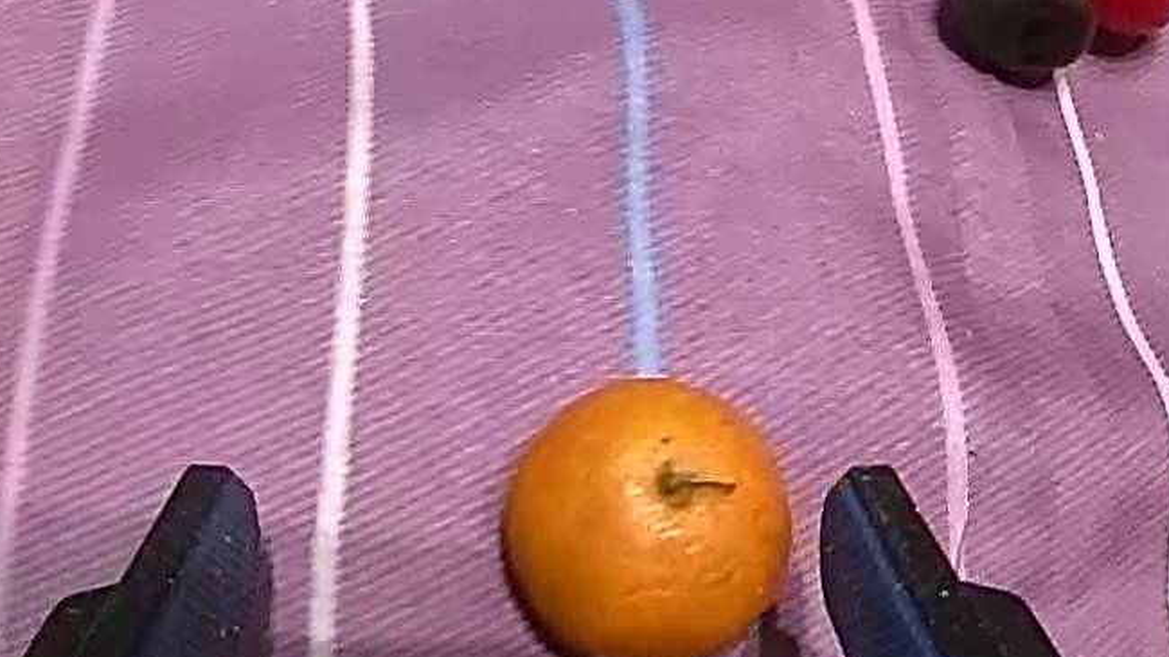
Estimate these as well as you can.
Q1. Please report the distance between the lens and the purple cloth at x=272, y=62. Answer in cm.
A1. The camera is 17.0 cm from the purple cloth at x=272, y=62.

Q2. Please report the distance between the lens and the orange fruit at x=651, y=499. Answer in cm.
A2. The camera is 11.9 cm from the orange fruit at x=651, y=499.

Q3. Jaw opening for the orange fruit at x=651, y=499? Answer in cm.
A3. Something like 3.4 cm.

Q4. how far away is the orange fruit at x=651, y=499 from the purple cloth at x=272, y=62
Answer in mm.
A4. Estimated: 92 mm.

